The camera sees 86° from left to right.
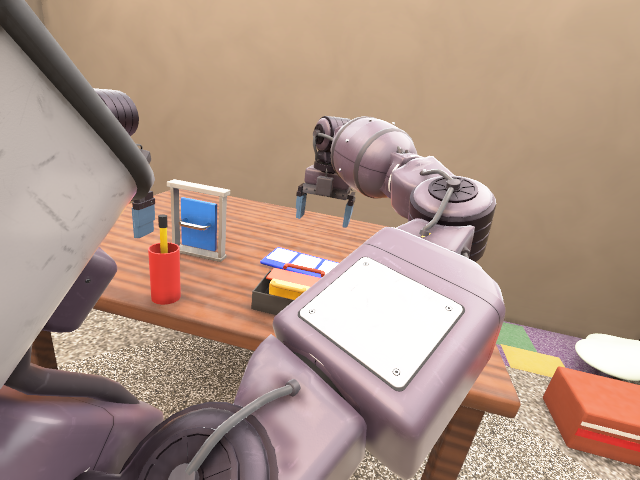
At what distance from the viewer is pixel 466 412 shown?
823mm

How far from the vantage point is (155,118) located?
2503 millimetres

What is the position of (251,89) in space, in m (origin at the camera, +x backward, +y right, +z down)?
(-2.287, -0.458, -1.006)

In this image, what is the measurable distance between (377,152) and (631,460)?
6.309ft

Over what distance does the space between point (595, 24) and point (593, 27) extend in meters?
0.015

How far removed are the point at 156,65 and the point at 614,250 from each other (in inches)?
127.94

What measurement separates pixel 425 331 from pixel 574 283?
2.587 meters

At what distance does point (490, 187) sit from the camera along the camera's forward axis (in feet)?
7.149

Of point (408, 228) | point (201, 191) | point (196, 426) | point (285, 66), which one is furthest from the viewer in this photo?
point (285, 66)

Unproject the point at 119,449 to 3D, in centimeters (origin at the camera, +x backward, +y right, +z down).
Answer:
(-24.5, -14.4, 15.0)

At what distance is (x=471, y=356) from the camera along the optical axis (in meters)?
0.251

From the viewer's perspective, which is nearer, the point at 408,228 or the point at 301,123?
the point at 408,228

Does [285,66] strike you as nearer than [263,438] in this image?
No

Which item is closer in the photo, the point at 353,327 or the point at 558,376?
the point at 353,327

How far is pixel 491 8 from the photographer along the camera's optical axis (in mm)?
1868

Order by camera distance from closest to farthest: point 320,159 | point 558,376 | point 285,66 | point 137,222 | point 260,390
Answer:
point 260,390, point 137,222, point 320,159, point 558,376, point 285,66

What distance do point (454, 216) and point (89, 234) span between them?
34.0cm

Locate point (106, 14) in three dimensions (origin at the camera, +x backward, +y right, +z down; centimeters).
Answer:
(-232.1, -144.8, -153.0)

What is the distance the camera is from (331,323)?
27.3cm

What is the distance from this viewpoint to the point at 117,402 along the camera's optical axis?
0.272 meters

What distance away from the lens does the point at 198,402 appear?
4.933 ft

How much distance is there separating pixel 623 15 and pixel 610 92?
0.367m

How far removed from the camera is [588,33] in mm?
1817
